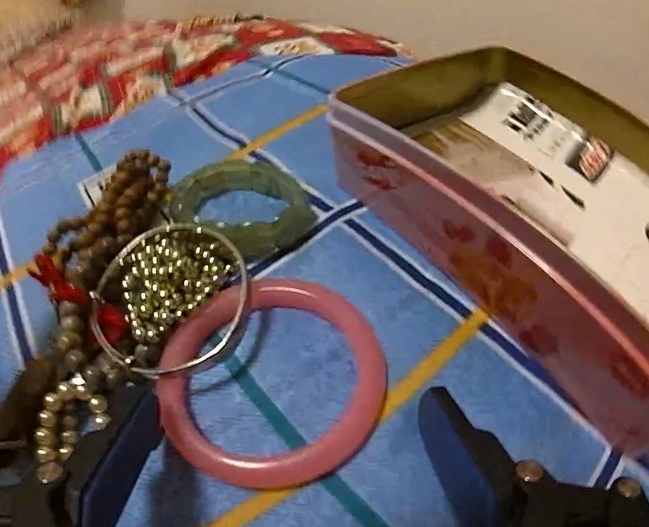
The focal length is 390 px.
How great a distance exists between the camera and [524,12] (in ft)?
2.835

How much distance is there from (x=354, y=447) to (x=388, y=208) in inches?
3.86

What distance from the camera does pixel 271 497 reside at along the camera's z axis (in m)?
0.097

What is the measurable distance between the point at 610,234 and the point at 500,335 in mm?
92

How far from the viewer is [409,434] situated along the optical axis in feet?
0.356

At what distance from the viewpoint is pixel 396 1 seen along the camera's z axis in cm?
112.6

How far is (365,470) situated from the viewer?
4.00 inches

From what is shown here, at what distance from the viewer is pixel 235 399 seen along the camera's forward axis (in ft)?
0.389

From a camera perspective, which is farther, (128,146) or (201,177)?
(128,146)

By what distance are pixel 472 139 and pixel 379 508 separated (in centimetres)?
19.4

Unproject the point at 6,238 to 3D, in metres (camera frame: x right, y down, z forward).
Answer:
(-0.177, -0.018, 0.165)

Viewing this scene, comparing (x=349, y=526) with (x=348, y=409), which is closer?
(x=349, y=526)

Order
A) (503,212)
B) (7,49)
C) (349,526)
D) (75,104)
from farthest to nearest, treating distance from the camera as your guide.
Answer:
(7,49)
(75,104)
(503,212)
(349,526)

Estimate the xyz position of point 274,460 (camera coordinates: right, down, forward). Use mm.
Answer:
(-14, 58, 103)

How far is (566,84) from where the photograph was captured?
18.3cm

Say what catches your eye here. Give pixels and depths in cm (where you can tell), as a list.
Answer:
- pink bangle (273, 387)
- open pink tin (543, 244): 10.2 cm
- green bangle (242, 206)
- thin metal bangle (169, 301)

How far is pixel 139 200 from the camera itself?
0.170 m
